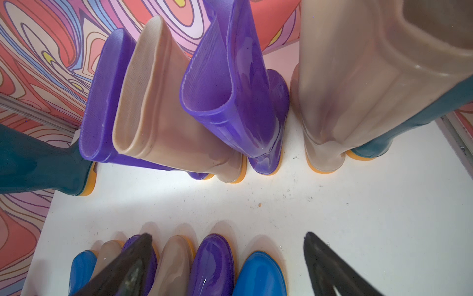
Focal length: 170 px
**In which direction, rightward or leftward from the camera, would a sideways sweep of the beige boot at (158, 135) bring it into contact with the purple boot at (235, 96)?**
rightward

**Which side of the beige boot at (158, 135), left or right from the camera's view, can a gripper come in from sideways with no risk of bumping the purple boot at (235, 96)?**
left

